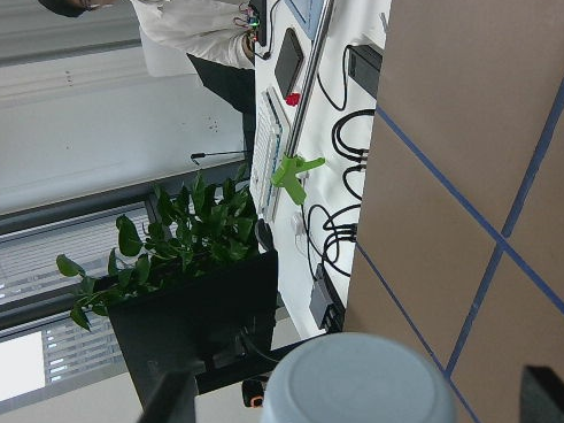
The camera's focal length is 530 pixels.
range to point (217, 354) (centimeters) ... 116
nearest pick (point (394, 218), point (136, 372)) ... point (394, 218)
point (448, 55) observed depth (centimeters) ... 48
point (213, 347) observed depth (centimeters) ... 113
Euclidean distance point (201, 289) to point (136, 372) (centimeters) ... 26
point (201, 289) camera range (centimeters) ... 98
